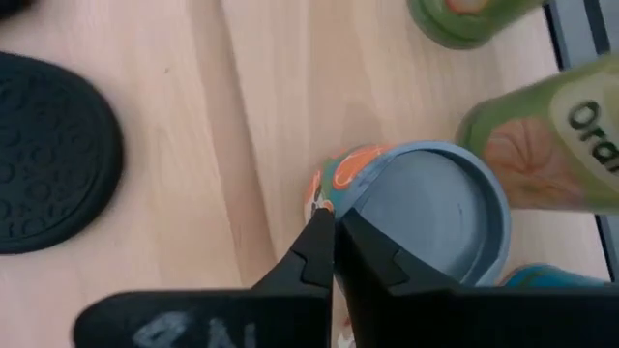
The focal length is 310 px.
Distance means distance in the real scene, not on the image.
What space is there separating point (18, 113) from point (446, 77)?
0.791 ft

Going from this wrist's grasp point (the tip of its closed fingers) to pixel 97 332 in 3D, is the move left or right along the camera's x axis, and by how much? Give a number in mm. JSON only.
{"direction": "left", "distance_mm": 34}

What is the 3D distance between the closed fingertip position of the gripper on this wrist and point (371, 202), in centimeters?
1.6

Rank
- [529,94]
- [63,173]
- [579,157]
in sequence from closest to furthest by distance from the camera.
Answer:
[579,157] < [529,94] < [63,173]

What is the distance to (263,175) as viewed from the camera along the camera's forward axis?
16.0 cm

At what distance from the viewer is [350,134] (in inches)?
6.59

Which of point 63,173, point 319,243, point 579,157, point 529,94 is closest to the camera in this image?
point 319,243

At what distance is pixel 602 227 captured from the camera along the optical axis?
0.683ft

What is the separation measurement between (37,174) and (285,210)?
141mm

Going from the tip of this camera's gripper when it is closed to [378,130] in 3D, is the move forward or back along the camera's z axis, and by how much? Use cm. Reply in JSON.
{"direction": "forward", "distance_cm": 6.1}

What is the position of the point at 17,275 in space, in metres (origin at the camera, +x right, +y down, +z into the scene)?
(-0.166, 0.058, 0.180)

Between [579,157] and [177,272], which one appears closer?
[579,157]

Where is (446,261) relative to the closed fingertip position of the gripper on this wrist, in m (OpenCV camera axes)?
(0.042, 0.014, 0.010)

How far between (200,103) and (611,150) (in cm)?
20.0

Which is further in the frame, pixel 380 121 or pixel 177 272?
pixel 177 272

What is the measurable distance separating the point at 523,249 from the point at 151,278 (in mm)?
225

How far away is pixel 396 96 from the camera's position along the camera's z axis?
0.567ft

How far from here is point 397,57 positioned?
17.5cm

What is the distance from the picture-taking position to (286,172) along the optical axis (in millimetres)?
162

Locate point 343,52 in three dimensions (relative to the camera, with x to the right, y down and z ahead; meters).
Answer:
(0.019, -0.066, 0.169)

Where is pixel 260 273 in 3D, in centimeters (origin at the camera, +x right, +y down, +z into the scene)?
(-3.0, 6.2, 20.0)

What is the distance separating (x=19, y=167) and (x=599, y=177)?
0.272 metres

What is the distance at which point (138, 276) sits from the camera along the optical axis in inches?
7.44

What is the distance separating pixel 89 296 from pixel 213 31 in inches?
7.08

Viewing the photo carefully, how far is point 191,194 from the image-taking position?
0.644 ft

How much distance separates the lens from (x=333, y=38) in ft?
0.553

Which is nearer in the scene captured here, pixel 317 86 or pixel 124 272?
pixel 317 86
